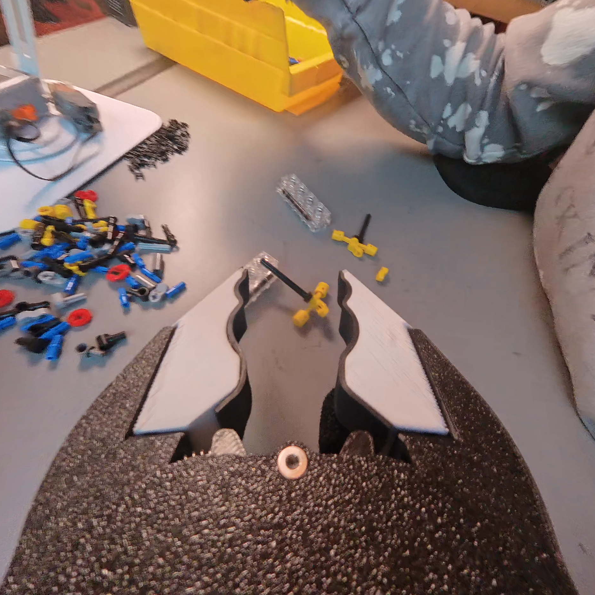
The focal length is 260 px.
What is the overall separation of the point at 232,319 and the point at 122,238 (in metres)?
0.163

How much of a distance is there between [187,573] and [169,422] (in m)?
0.031

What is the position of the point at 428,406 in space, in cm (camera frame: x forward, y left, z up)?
(6.7, -3.4, -2.9)

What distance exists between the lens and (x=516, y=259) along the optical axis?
283 mm

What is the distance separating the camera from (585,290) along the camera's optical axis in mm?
204

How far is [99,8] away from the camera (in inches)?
61.77

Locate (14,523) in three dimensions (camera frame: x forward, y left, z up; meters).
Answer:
(0.117, 0.131, -0.105)

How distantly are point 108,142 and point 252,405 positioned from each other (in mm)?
303

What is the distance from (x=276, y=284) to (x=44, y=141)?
10.21 inches

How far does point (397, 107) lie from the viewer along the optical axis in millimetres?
298

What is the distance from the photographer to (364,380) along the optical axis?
7.4 centimetres

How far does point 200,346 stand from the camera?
8.5 centimetres

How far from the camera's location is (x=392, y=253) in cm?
25.7

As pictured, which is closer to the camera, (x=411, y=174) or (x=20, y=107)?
(x=20, y=107)

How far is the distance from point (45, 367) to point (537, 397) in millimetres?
341

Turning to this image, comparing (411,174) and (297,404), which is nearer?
(297,404)

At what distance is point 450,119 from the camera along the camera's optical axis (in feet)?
0.975

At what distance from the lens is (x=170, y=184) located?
25.7cm

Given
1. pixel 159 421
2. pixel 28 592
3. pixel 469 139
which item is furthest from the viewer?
pixel 469 139

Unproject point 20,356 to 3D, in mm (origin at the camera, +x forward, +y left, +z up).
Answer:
(154, 167, -36)

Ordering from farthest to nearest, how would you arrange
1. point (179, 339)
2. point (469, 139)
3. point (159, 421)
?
point (469, 139) > point (179, 339) > point (159, 421)

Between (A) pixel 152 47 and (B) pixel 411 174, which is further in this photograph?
(A) pixel 152 47

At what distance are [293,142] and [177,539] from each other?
1.249 feet
